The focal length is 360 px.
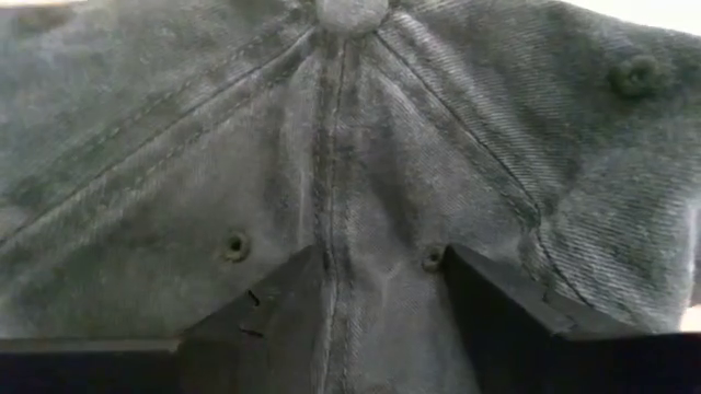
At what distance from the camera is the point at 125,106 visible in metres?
0.111

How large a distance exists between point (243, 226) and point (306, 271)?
0.037 metres

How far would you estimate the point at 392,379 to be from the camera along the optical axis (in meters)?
0.105

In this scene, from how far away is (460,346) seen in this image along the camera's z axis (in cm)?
10.3

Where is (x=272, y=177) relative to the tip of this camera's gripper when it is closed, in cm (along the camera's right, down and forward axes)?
(-3.7, -2.4, 0.2)

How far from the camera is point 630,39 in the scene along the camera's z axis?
0.286ft

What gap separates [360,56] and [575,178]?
2.76 inches

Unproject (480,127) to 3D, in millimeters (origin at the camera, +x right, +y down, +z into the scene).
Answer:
(35, -20, 102)

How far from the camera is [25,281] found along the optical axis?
110 millimetres

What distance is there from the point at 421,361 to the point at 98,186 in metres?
0.111

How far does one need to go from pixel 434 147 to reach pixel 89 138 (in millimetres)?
107

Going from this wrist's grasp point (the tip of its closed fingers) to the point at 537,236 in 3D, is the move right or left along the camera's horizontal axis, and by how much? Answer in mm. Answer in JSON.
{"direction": "right", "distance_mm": 40}

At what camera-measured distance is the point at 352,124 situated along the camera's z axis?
0.105m

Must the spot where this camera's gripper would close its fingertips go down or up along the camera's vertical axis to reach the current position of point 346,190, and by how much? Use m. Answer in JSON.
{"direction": "up", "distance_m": 0.020}

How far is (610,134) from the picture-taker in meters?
0.094

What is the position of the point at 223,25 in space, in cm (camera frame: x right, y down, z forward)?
(-4.1, -5.3, 10.9)

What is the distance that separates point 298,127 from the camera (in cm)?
10.7

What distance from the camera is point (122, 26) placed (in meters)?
0.110

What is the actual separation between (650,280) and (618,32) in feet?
0.205

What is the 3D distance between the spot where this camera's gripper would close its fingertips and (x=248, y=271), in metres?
0.045

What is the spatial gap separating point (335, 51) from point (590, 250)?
90mm

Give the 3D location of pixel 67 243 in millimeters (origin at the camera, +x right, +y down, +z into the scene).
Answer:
(-90, 15, 110)
